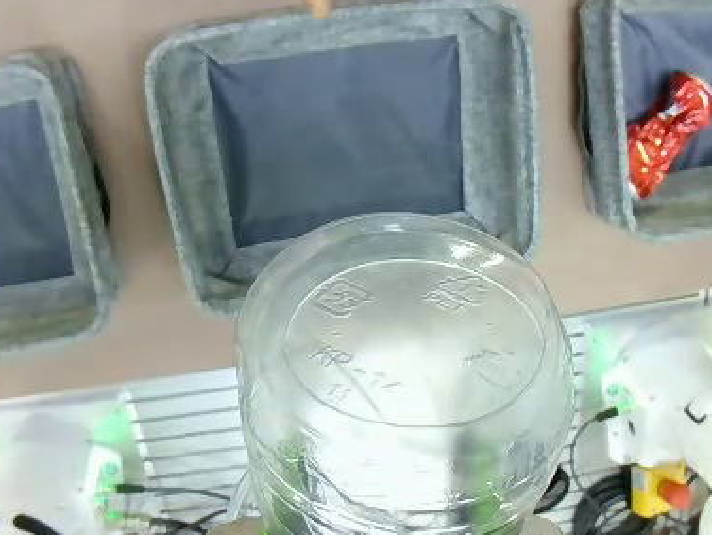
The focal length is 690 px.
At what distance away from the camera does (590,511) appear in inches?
37.80

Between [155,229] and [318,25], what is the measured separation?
222 mm

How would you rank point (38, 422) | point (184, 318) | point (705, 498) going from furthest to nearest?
1. point (705, 498)
2. point (38, 422)
3. point (184, 318)

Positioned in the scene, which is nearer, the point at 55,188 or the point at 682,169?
the point at 55,188

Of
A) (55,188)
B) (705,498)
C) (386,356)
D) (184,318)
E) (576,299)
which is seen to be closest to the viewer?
(386,356)

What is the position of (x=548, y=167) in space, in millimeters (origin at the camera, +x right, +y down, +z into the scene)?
(176, -93, 608)

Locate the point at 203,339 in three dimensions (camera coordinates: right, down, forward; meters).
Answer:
(-0.142, 0.066, 0.624)

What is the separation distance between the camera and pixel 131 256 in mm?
584

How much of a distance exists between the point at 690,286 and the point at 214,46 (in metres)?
0.54

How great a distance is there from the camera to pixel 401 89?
0.56 m

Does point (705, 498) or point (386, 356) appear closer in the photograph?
point (386, 356)

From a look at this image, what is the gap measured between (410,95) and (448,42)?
5.5 cm

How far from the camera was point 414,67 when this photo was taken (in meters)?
0.55

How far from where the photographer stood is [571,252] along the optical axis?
643 mm

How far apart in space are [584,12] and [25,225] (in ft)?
1.69

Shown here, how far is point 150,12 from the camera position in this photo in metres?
0.51

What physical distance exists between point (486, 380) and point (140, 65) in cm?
50.6

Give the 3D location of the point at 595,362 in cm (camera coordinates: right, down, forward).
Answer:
(31.8, 12.3, 86.4)

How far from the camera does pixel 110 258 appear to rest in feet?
1.77

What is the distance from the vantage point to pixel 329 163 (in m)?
0.58

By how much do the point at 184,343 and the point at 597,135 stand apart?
0.42 m

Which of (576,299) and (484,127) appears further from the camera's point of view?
(576,299)

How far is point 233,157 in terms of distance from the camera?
55.9 cm
